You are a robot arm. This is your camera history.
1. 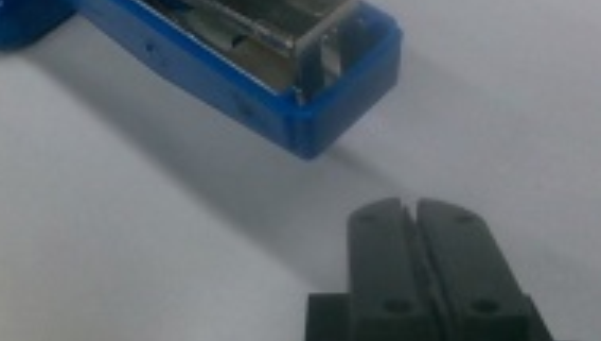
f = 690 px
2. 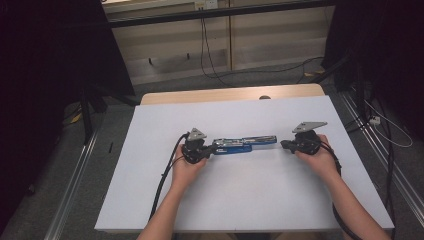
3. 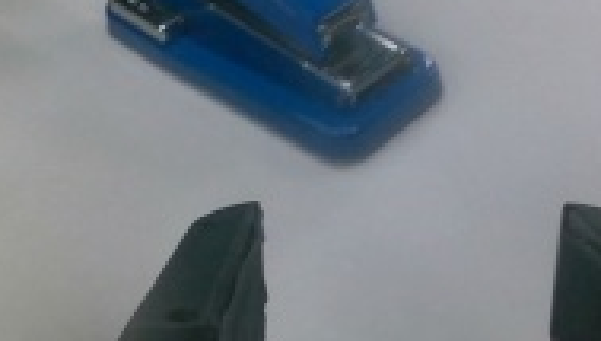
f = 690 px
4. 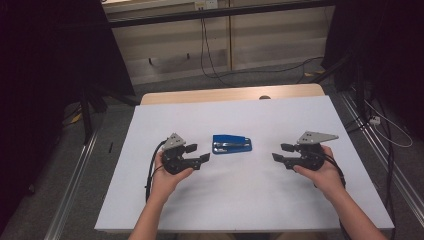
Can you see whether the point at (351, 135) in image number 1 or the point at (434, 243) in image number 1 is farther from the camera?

The point at (351, 135) in image number 1.

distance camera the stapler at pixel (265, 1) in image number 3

0.208 m.

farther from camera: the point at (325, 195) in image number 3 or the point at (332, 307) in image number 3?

The point at (325, 195) in image number 3.

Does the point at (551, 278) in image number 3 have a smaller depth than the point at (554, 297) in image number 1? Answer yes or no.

No.

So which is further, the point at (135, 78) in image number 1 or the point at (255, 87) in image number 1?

The point at (135, 78) in image number 1.

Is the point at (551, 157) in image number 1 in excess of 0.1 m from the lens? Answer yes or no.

Yes.

